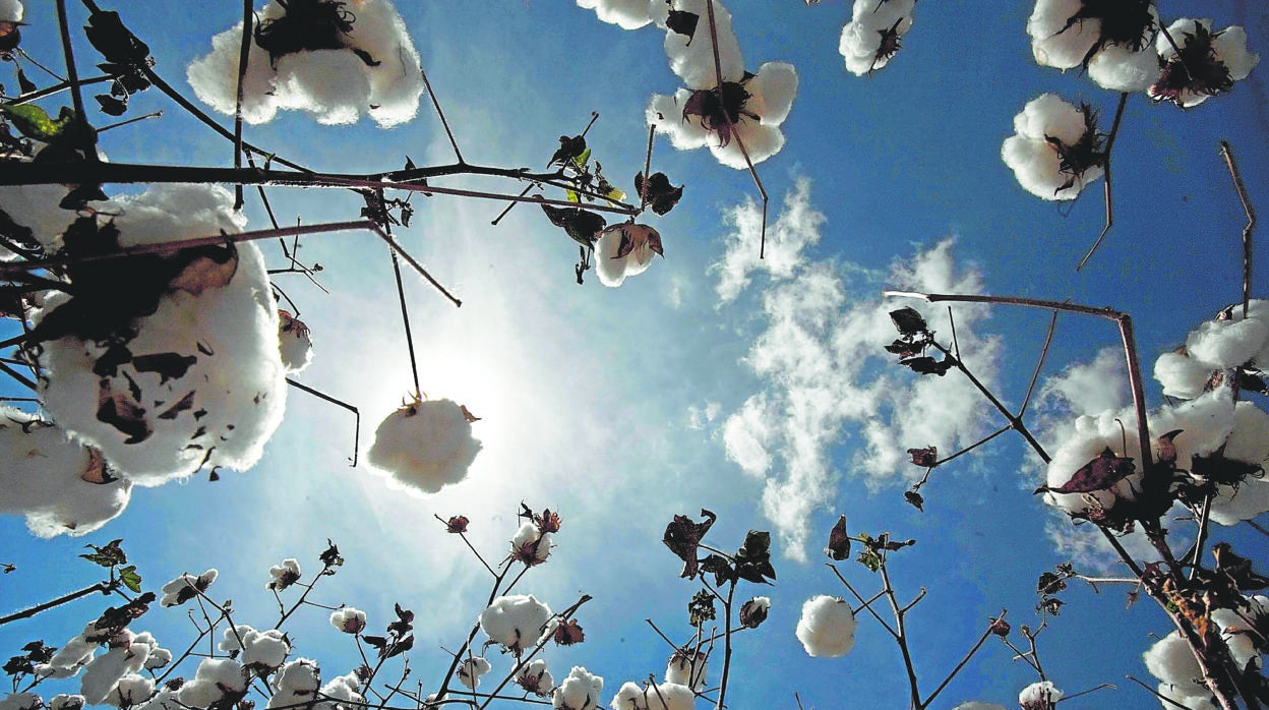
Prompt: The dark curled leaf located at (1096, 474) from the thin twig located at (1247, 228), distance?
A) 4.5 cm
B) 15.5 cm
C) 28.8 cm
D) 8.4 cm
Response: B)

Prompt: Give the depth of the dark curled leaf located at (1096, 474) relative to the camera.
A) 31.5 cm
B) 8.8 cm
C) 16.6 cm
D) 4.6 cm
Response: A)

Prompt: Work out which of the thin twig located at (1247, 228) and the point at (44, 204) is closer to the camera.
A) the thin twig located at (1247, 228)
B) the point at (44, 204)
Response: B)

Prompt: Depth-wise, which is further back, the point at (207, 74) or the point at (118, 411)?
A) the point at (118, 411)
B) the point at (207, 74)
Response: B)

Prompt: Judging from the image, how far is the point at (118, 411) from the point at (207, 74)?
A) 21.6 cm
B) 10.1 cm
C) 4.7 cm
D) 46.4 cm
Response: A)

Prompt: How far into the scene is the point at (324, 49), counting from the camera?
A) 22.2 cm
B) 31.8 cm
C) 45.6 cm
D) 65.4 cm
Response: B)

